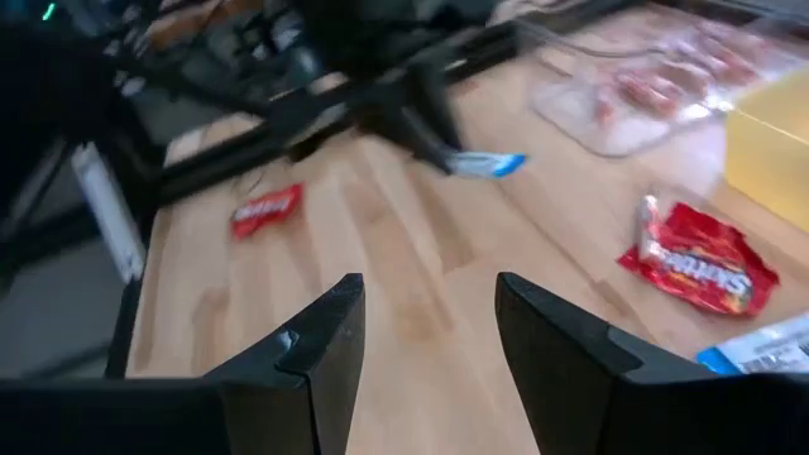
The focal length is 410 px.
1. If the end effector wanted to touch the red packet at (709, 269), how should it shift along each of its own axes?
right by 19.3 cm, down by 6.7 cm, forward by 14.7 cm
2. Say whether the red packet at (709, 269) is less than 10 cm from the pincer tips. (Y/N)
N
